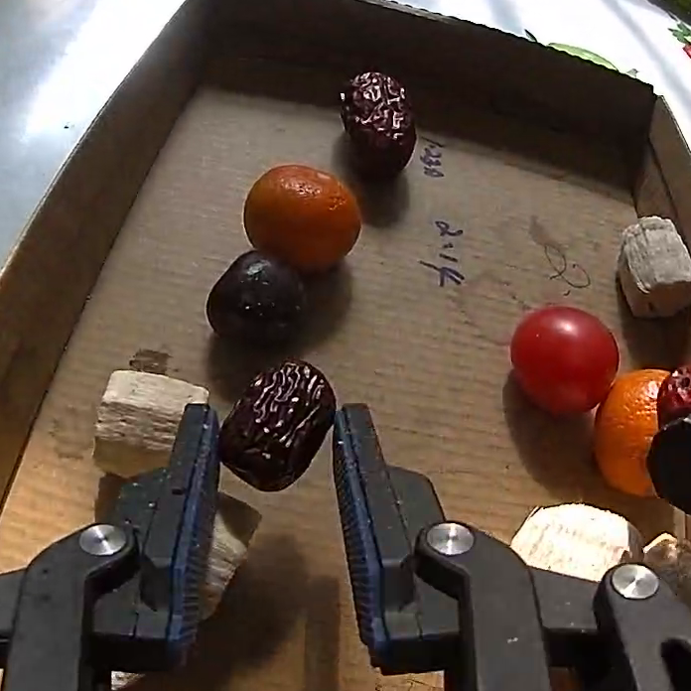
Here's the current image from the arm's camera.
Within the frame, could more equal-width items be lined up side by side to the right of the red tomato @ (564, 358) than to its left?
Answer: no
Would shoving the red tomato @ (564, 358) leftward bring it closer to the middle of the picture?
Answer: yes
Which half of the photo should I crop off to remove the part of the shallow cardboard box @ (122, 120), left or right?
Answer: left
